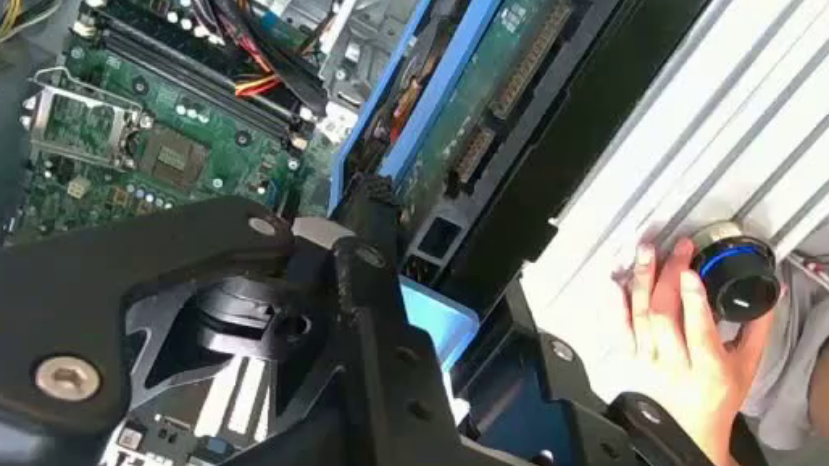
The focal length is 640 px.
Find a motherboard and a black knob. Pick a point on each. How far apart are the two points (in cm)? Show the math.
Motherboard: at (149, 137), depth ≈ 44.3 cm
Black knob: at (731, 270), depth ≈ 45.9 cm
Gap in the image plane ≈ 42.4 cm
Depth gap = 45.9 − 44.3 = 1.6 cm
Straight-line distance = √(gap in the image plane² + depth gap²) = √(42.4² + 1.6²) = 42.4 cm
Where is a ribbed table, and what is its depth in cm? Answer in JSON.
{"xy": [778, 105], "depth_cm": 44.2}
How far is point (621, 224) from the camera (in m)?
0.493
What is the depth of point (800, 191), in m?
0.475
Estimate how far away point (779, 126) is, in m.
0.450
